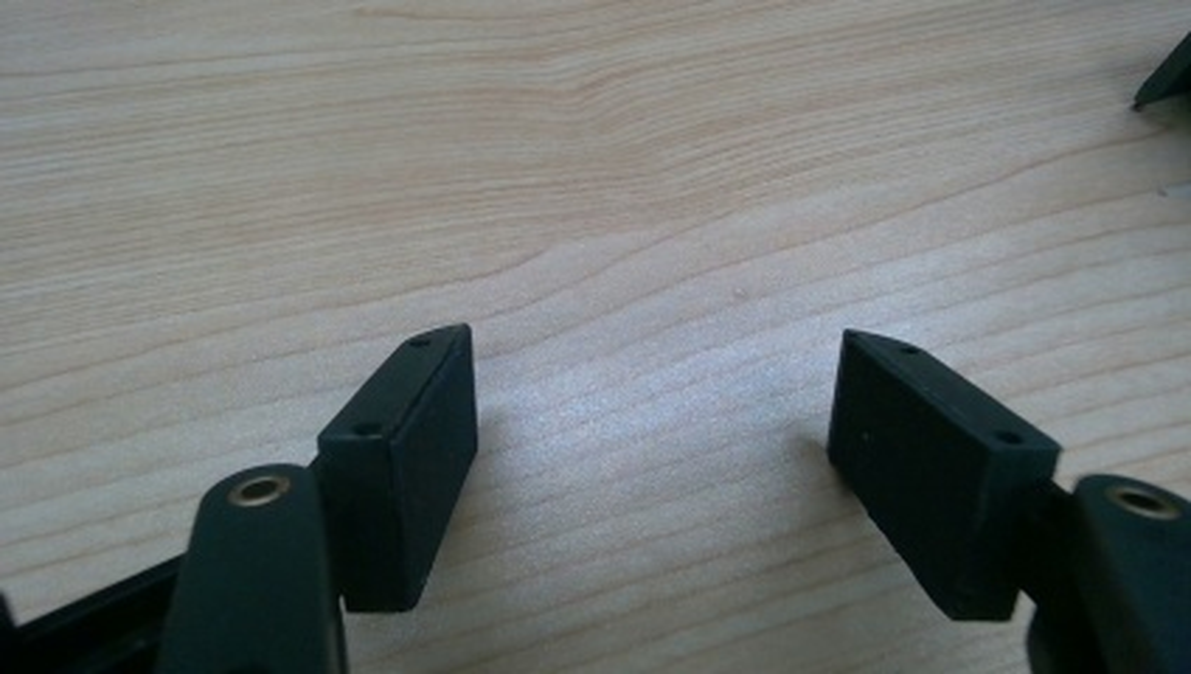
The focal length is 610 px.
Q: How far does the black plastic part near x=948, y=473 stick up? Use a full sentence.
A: In this pose, the height of the black plastic part near x=948, y=473 is 3.6 cm.
